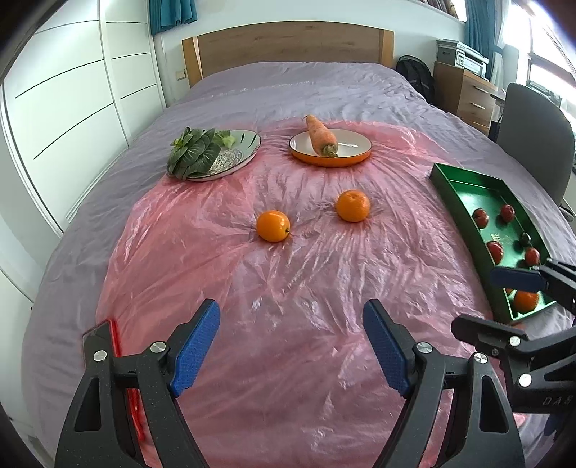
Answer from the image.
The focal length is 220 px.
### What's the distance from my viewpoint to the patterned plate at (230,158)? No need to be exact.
about 44 cm

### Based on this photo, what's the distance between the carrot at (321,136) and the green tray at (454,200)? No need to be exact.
about 26 cm

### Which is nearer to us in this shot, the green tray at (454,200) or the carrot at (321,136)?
the green tray

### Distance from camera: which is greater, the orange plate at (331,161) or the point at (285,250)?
the orange plate at (331,161)

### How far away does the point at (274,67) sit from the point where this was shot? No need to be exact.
about 100 cm

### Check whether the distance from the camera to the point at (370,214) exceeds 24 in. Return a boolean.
false

